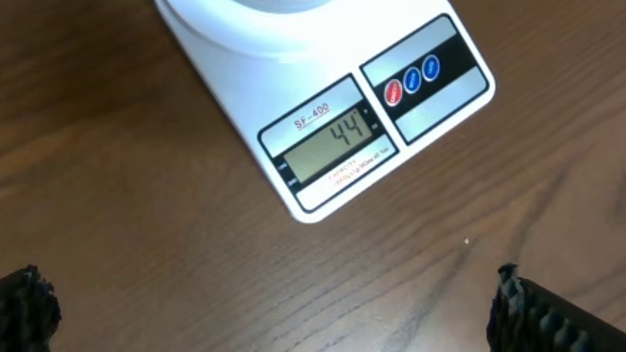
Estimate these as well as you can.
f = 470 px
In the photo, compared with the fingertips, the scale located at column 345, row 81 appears higher.
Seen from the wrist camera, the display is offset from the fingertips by 4 centimeters to the right.
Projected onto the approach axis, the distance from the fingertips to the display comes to 17 centimeters.
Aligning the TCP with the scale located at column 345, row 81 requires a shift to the right.
